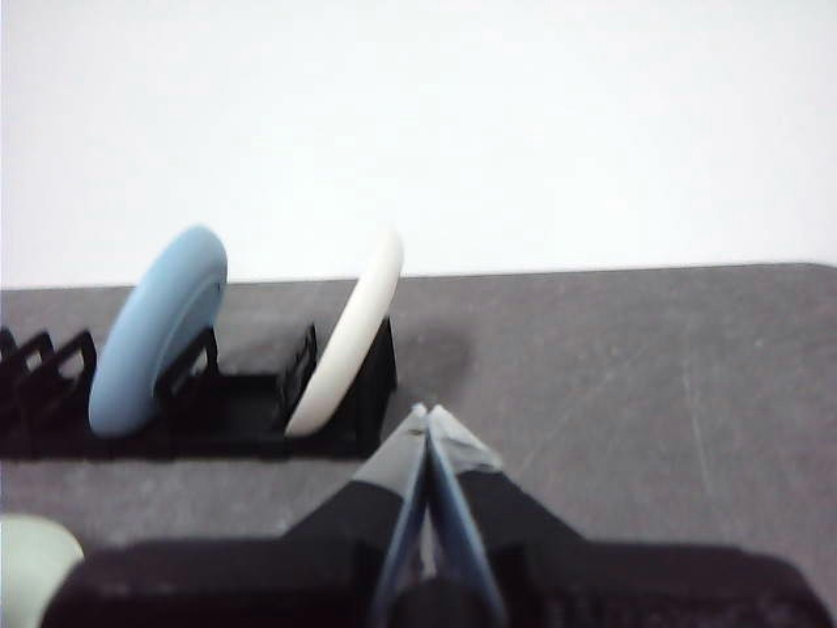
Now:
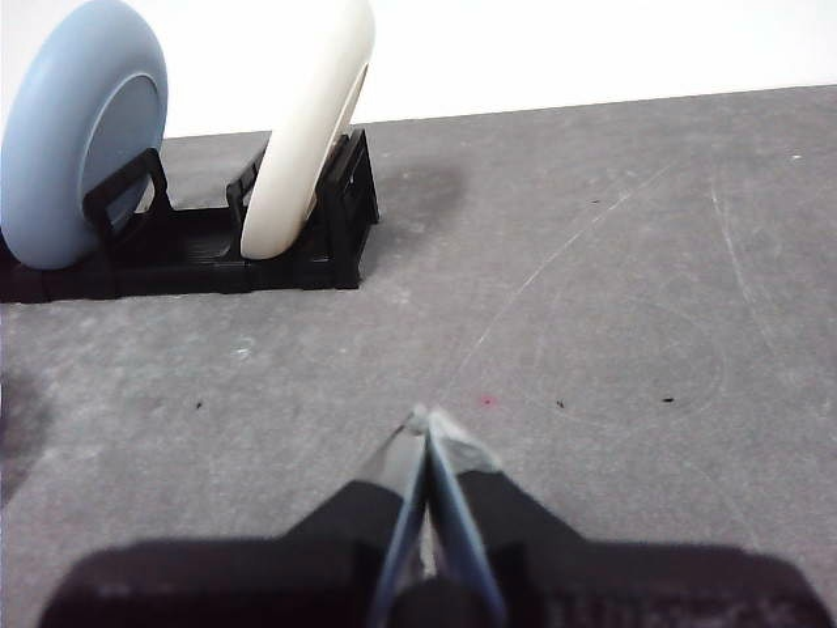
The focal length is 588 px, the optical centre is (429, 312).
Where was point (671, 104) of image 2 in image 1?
[653, 275]
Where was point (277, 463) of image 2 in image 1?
out of view
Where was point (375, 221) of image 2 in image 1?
[395, 388]
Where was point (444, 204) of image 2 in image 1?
[454, 373]
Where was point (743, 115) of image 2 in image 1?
[715, 293]
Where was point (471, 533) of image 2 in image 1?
on the gripper
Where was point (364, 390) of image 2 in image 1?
hidden
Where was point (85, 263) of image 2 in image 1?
[148, 430]
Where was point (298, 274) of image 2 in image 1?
[329, 443]
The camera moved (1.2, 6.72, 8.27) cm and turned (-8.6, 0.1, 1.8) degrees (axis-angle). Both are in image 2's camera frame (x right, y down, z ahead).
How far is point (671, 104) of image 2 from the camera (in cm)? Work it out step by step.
Match in image 1: (653, 275)
Lens distortion: small
Without the rotation = (653, 275) rotated by (8.6, -0.1, -1.8) degrees = (654, 178)
Parallax in y = 178 - 104 = 74 px
Pixels from centre = 178 - 312 = -134 px
Depth = (focal length * move down - pixels from centre * move ahead) / parallax = (588 * 6.72 - (-134) * 8.27) / 74 = (3951.36 - (-1108.18)) / 74 = 5059.54 / 74 = 68.4 cm
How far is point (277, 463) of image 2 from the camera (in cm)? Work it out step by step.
Match in image 1: out of view, so can't triangulate
Depth: about 28.6 cm
